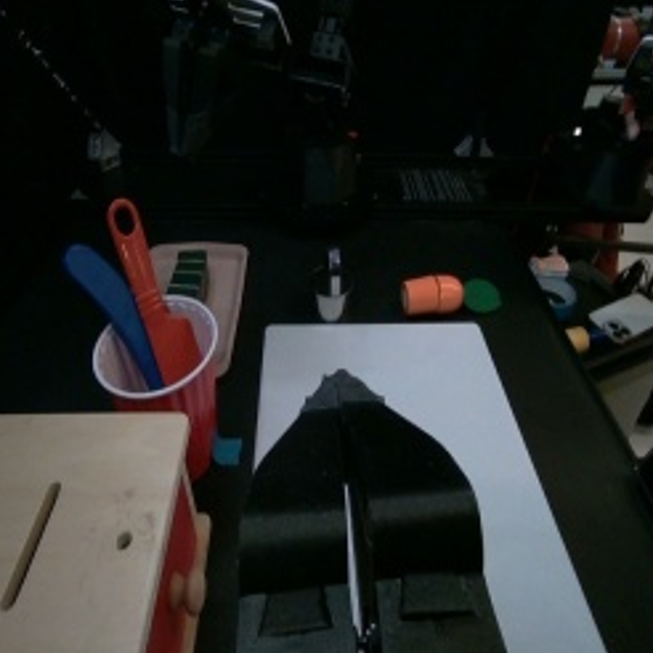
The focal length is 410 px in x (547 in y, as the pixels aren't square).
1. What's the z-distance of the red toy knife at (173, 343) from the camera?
roughly 36 cm
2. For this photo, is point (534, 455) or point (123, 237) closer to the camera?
point (123, 237)
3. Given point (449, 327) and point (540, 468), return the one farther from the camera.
point (449, 327)
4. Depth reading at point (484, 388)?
roughly 44 cm
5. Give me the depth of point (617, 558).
roughly 32 cm
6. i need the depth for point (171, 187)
roughly 75 cm
